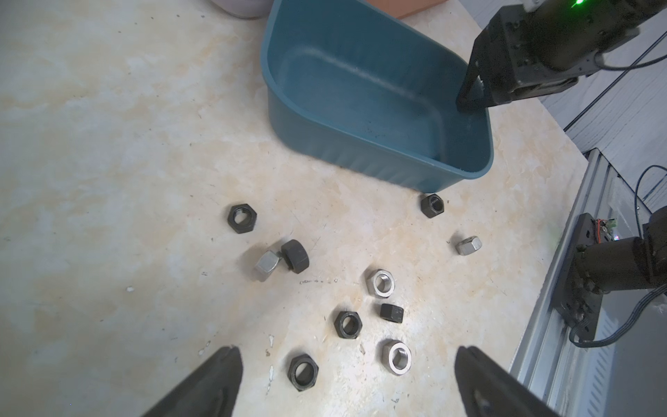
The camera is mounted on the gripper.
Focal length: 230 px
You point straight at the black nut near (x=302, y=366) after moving 3.0 centimetres to the left and 8.9 centimetres down.
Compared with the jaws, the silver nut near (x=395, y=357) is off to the right.
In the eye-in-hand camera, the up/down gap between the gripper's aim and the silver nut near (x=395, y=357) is 10.8 centimetres down.
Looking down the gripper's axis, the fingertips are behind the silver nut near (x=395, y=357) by 7.2 centimetres.
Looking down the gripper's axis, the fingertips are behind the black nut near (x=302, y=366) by 5.1 centimetres.
